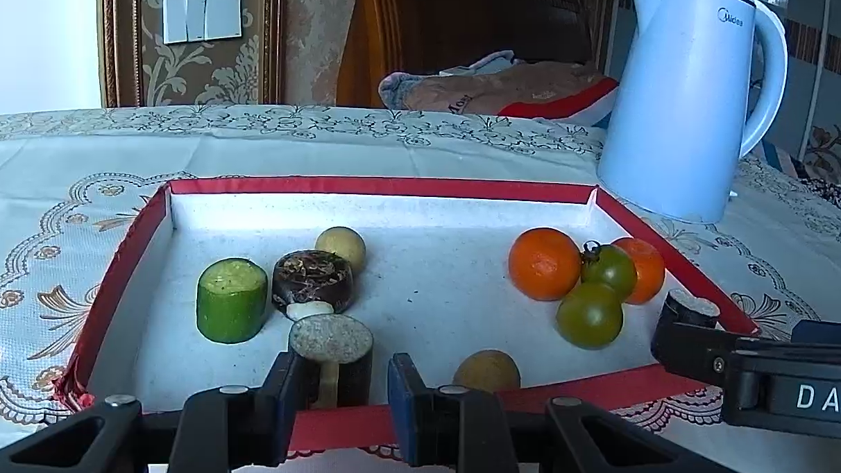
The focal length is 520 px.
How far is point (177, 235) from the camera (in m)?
0.321
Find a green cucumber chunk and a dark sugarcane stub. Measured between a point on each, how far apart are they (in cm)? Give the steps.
Green cucumber chunk: pixel (232, 298), depth: about 22.5 cm
Dark sugarcane stub: pixel (332, 356), depth: about 18.4 cm
Offset in the image plane: about 4.8 cm
Depth offset = 22.5 - 18.4 = 4.1 cm
Distance = sqrt(offset in the image plane^2 + depth offset^2) = sqrt(4.8^2 + 4.1^2) = 6.3 cm
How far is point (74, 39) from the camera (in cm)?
75.8
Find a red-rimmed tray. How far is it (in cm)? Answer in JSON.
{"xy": [384, 186], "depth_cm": 34.1}
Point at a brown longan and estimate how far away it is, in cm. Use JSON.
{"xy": [486, 371], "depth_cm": 19.7}
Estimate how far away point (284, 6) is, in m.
1.066
